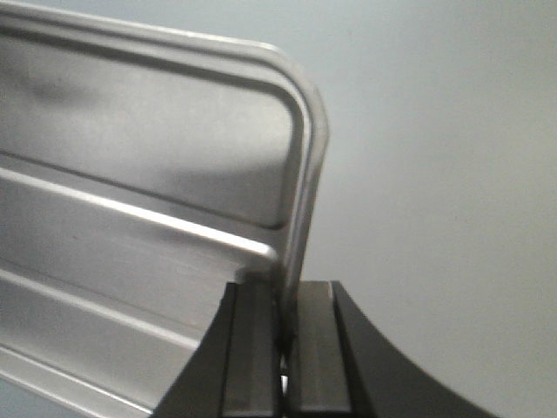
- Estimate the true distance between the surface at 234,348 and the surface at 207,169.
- 5.5 cm
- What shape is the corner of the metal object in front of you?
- The corner is rounded.
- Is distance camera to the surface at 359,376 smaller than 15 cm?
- yes
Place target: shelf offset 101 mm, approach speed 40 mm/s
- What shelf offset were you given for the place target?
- 101 mm
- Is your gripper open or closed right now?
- It looks closed, or nearly so, with the fingers together at the edge of the metal object.
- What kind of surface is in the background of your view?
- A plain, smooth grey surface
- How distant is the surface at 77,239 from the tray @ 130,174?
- 3.2 cm
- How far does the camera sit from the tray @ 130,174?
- 13.4 cm
